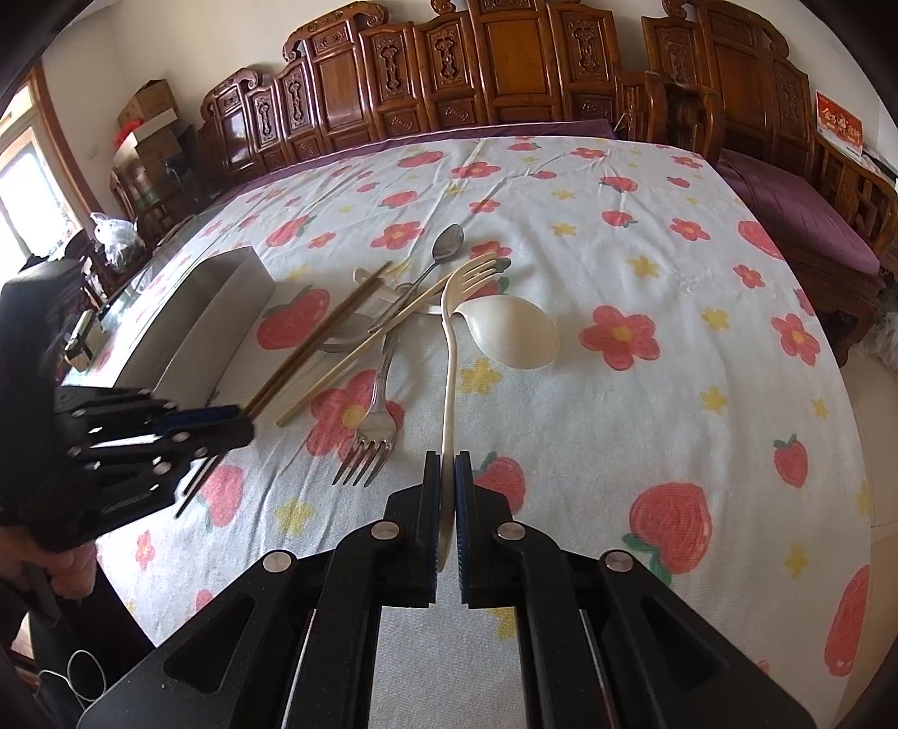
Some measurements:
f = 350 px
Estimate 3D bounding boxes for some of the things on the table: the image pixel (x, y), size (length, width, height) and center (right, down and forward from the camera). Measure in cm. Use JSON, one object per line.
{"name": "white plastic spoon", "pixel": [513, 332], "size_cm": [6.2, 4.1, 2.5], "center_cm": [3.7, -1.8, 21.0]}

